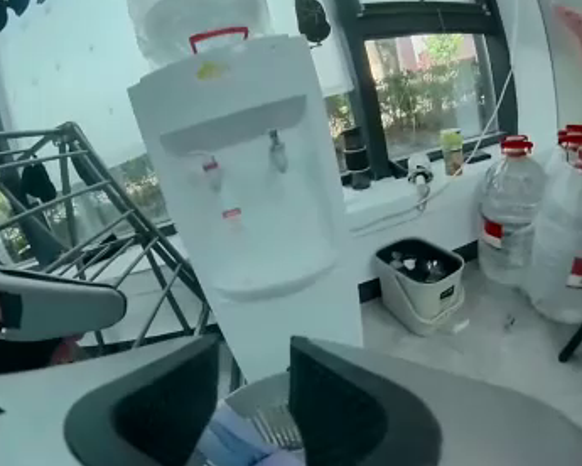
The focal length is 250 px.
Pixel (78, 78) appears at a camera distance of 76.8 cm.
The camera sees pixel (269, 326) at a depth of 50.8 cm.
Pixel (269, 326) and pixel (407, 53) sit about 128.3 cm from each other.
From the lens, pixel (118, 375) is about 6.4 cm away.
